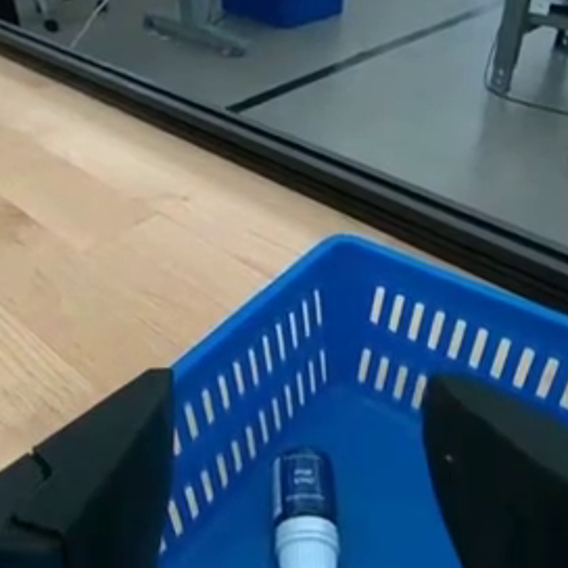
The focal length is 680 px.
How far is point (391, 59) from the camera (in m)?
2.861
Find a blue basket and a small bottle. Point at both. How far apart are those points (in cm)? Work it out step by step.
Blue basket: at (308, 370), depth ≈ 23.1 cm
Small bottle: at (303, 475), depth ≈ 19.6 cm
Difference in the image plane ≈ 2.6 cm
Depth difference = 23.1 - 19.6 = 3.5 cm
Straight-line distance = sqrt(difference in the image plane^2 + depth difference^2) = sqrt(2.6^2 + 3.5^2) = 4.4 cm
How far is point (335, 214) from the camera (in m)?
0.343
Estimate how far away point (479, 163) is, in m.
2.130
